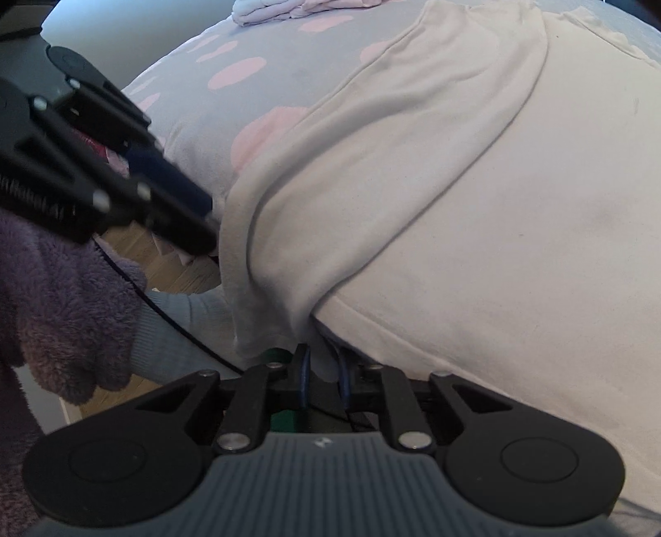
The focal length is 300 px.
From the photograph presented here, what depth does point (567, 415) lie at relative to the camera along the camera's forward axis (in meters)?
0.063

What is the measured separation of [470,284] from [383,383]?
42 millimetres

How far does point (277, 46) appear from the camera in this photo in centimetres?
24.8

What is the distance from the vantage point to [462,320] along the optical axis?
88mm

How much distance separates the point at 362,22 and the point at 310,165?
9.19 inches

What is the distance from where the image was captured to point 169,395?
0.072 metres

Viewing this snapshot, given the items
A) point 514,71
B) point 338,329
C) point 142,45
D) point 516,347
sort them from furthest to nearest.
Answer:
1. point 142,45
2. point 514,71
3. point 338,329
4. point 516,347

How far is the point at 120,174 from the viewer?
0.300 feet

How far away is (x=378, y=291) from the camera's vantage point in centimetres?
10.4

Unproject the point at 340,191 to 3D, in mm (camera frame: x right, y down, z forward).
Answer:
(6, -36, 125)

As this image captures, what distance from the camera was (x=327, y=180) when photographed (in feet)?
0.431

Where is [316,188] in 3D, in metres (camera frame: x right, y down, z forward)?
(-0.004, -0.039, 0.130)

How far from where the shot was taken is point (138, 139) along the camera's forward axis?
121 millimetres

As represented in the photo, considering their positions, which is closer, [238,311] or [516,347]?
[516,347]

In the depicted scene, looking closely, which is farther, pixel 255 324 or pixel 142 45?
pixel 142 45

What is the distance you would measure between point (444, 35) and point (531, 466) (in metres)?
0.272

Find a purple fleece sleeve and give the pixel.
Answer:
(62, 310)

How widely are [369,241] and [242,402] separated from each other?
6.9 centimetres
